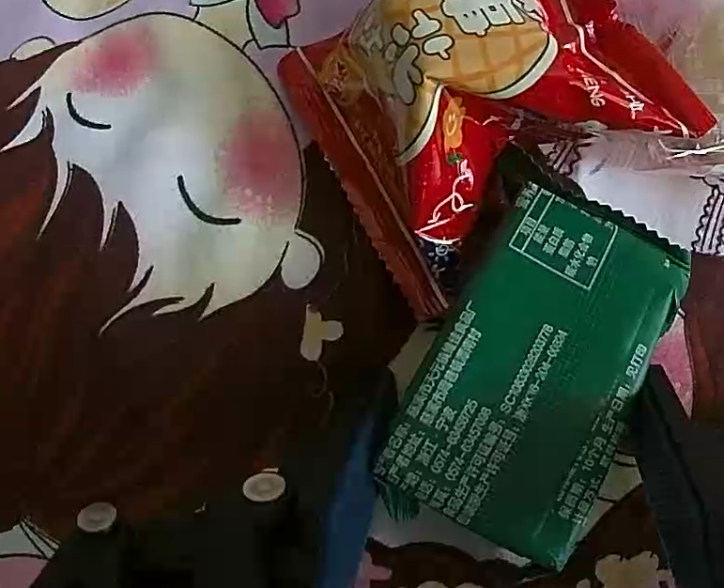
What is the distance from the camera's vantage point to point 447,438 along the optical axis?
10.1 centimetres

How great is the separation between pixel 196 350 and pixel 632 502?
0.103m

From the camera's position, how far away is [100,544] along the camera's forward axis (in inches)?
3.00

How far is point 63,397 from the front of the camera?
122 millimetres

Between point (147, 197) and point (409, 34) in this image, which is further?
point (147, 197)

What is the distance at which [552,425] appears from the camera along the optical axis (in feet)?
0.324

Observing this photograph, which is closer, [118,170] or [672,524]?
[672,524]

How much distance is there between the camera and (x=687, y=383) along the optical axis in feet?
0.391

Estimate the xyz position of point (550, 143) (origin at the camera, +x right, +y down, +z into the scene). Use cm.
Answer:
(4.6, -3.7, 13.4)

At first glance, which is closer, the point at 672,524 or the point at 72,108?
the point at 672,524

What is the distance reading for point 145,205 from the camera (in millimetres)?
133

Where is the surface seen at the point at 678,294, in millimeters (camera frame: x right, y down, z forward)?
(63, 1, 103)

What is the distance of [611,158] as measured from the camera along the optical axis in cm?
13.4

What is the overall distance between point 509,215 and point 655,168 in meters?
0.053

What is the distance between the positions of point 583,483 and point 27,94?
16.8 centimetres

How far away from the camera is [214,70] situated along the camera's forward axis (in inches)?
5.44

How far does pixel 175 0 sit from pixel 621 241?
13.3 cm

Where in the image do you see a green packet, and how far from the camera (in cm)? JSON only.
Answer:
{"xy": [547, 366], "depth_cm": 10.2}
